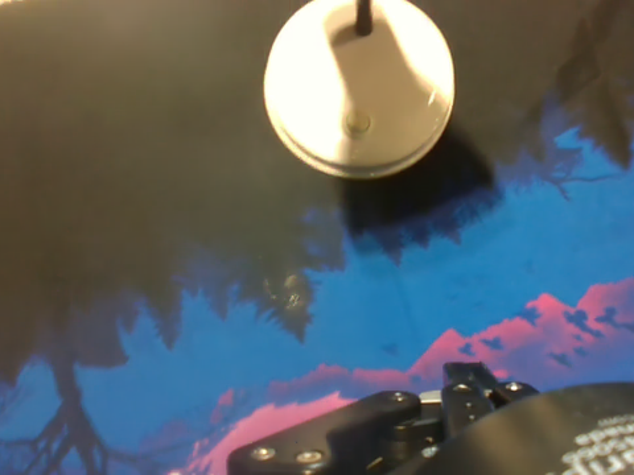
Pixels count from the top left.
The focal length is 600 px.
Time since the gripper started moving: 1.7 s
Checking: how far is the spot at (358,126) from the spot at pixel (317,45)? 7.0 centimetres
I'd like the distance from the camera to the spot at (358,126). 42.7 centimetres
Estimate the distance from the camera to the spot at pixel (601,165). 45.1 centimetres
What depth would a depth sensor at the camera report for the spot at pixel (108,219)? 44.6 centimetres
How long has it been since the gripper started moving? It has been 1.7 seconds since the gripper started moving.
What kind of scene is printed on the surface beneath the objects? It shows dark silhouettes of trees against a colourful sky.
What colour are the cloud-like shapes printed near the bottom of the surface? Pink
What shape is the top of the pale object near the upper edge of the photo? It is round.
